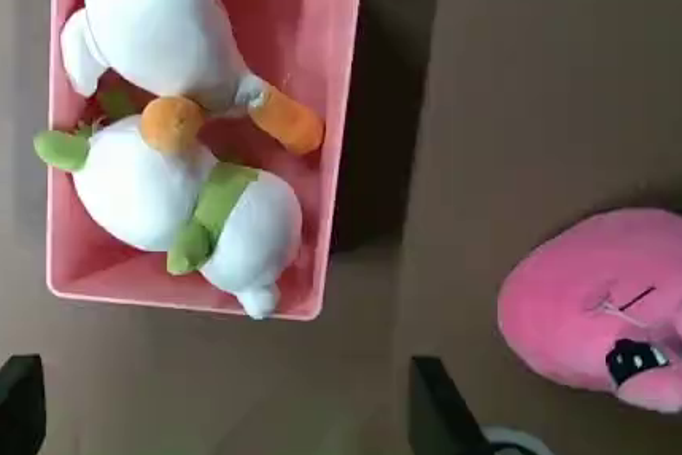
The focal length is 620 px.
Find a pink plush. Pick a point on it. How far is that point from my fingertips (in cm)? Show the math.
Where the fingertips would meet: at (230, 361), depth ~ 15.6 cm
Pink plush: at (620, 306), depth ~ 49.1 cm
Forward = object depth - fingertip depth = 49.1 - 15.6 = 33.5 cm
Right of the fingertips ~ 29.5 cm
Down from the fingertips ~ 7.4 cm
Straight-line distance = sqrt(forward**2 + right**2 + down**2) = sqrt(33.5**2 + 29.5**2 + 7.4**2) = 45.2 cm
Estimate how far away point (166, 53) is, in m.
0.481
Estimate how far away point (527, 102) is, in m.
0.587
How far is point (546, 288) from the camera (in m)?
0.548
